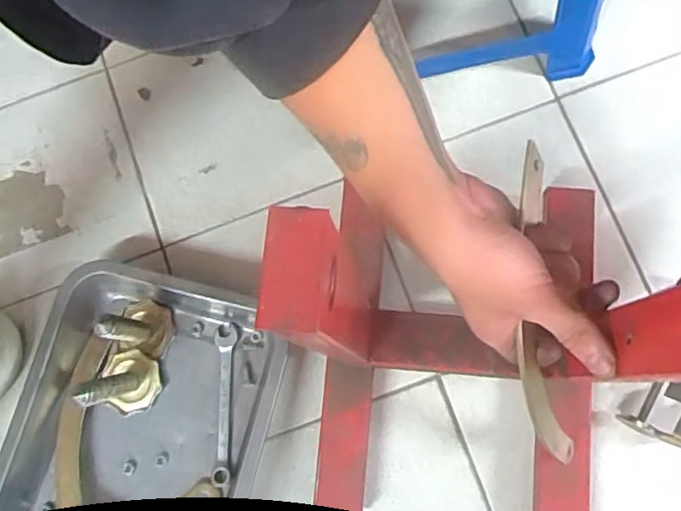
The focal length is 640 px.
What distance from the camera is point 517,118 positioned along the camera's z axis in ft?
1.997

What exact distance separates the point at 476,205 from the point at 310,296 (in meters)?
0.180

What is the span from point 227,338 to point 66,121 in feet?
0.939

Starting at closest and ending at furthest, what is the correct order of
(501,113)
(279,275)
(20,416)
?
1. (279,275)
2. (20,416)
3. (501,113)

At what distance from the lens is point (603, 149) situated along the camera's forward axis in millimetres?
592

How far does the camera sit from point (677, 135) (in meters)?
0.594

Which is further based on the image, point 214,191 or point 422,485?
point 214,191

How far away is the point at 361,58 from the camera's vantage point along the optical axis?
275 mm

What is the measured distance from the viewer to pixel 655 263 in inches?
22.50

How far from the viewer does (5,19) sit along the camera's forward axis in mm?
364

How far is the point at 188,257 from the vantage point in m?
0.613

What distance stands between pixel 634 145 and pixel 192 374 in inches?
18.18

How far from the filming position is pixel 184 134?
63.6 centimetres

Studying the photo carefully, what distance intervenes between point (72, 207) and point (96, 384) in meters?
0.206

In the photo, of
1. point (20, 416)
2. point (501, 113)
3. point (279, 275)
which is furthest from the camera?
point (501, 113)

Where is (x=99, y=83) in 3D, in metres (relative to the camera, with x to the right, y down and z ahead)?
(-0.249, -0.178, 0.657)

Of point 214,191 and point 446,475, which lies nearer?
point 446,475

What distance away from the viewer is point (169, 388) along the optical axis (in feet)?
1.932

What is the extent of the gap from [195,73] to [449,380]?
0.390 meters

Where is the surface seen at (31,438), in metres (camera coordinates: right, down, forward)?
(-0.280, 0.166, 0.578)

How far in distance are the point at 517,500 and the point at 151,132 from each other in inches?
19.17

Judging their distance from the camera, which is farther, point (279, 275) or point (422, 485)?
point (422, 485)

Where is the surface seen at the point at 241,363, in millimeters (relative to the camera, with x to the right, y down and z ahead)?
(-91, 99, 585)
